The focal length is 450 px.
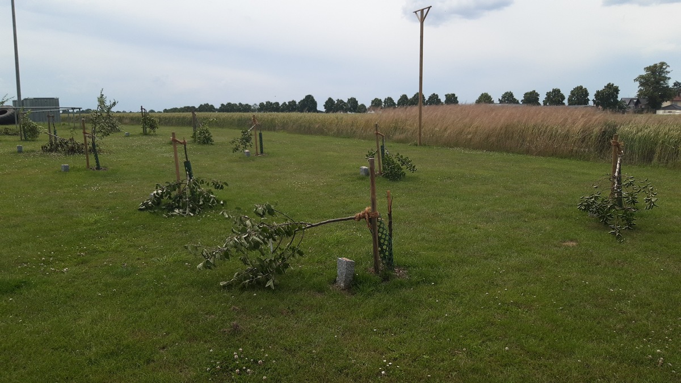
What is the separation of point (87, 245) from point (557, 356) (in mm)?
6075

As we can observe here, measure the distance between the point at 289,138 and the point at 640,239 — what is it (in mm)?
22697

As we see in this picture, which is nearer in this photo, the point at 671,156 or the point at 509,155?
the point at 671,156

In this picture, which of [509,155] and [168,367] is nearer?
[168,367]

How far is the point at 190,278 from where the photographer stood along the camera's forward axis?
532 cm

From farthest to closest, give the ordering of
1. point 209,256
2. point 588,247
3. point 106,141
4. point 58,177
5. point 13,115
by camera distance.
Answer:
point 13,115
point 106,141
point 58,177
point 588,247
point 209,256

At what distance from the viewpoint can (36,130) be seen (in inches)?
882

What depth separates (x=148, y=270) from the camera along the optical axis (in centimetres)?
553

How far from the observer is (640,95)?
40.1 m

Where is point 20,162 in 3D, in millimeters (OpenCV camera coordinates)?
(-10124, -916, 14344)

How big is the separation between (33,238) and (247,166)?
8.46m

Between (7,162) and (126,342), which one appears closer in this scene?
(126,342)

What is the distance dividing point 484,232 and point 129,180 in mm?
9007

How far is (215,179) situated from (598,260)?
9499 millimetres

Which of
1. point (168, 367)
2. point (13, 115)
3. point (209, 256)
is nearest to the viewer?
point (168, 367)

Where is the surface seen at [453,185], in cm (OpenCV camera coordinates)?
(277, -14, 1107)

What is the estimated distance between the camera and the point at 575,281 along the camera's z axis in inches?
204

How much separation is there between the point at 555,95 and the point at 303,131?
80.2ft

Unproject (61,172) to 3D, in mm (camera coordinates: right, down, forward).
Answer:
(-7705, -533, 12516)

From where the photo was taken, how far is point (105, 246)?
6438 mm

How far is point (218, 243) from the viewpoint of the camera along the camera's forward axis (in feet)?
21.7

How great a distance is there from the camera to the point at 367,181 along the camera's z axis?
11.5 metres

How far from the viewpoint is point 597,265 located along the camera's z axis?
5.67 meters
